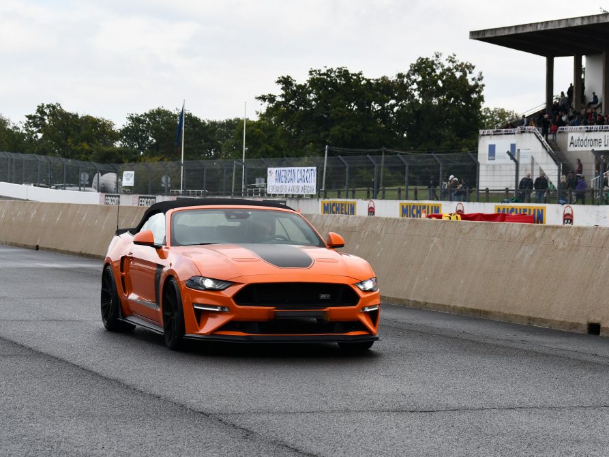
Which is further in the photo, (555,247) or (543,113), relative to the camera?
(543,113)

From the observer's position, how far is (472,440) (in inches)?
226

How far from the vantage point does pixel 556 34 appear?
199 feet

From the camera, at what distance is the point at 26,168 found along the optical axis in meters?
64.2

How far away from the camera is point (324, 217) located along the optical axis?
1775cm

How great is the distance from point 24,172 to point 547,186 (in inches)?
1570

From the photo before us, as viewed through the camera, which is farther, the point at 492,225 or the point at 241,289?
the point at 492,225

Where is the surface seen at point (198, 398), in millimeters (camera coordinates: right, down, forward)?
(-692, 1107, 6872)

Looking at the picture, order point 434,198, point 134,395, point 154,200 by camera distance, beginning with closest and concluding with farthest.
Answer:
point 134,395 → point 434,198 → point 154,200

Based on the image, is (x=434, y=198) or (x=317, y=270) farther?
(x=434, y=198)

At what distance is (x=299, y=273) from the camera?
28.4 feet

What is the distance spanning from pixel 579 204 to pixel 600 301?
21.8 meters

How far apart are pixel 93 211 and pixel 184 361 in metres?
17.1

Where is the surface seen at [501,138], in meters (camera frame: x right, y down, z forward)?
(10.65, -4.84, 57.05)

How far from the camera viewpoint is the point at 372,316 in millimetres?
9015

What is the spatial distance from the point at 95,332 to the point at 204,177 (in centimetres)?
3607

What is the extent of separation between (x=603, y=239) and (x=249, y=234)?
164 inches

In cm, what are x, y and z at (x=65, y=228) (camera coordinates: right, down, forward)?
(-599, 1, 2643)

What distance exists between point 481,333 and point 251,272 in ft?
11.2

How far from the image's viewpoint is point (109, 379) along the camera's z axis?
7.60 m

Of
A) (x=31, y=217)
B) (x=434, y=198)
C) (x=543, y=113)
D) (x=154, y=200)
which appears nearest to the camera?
(x=31, y=217)

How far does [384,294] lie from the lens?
1479cm

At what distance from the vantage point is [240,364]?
8.46 m
